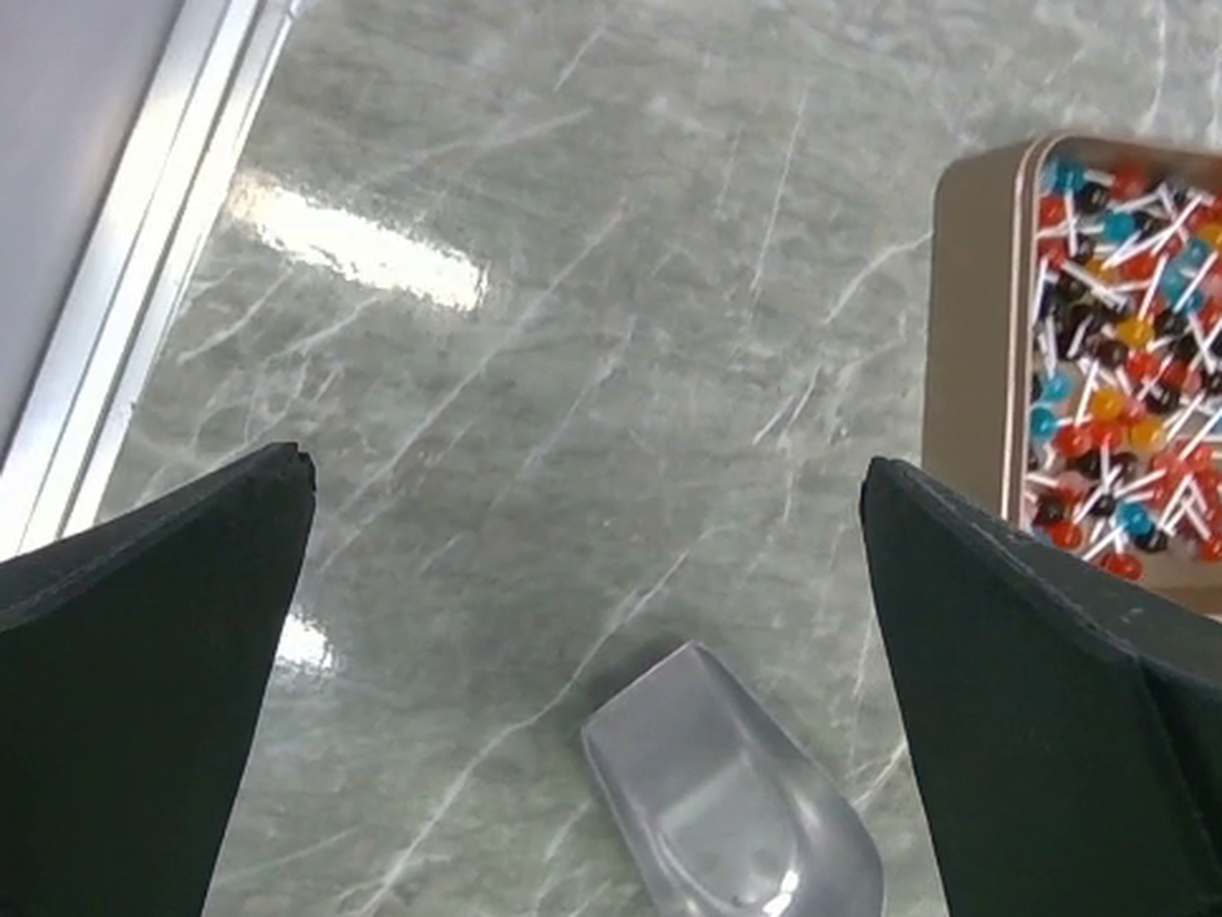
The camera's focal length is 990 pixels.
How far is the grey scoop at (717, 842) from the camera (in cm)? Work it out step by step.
Actual size ≈ 8.2 cm
Opposite edges: (651, 895), (817, 764)
Apparent size = √((817 − 651)² + (895 − 764)²) = 211 px
Distance = focal length × actual size / apparent size = 990 × 8.2 / 211 = 38.5 cm
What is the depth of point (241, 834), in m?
0.332
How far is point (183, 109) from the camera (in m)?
0.336
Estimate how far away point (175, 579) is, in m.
0.105
